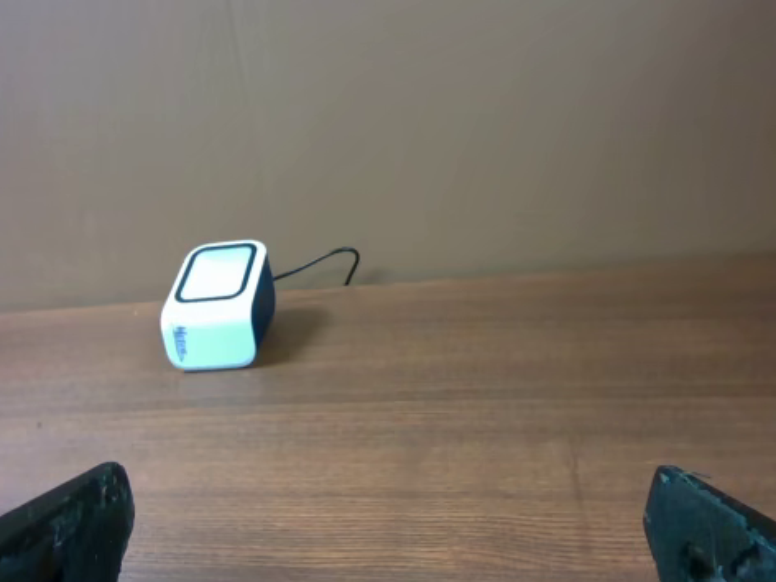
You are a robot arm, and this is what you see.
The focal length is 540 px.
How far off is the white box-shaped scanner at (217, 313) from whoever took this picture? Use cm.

Relative to the camera, the white box-shaped scanner at (217, 313) sits at a depth of 48.8 centimetres.

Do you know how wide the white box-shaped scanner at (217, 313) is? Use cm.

The white box-shaped scanner at (217, 313) has a width of 10.1 centimetres.

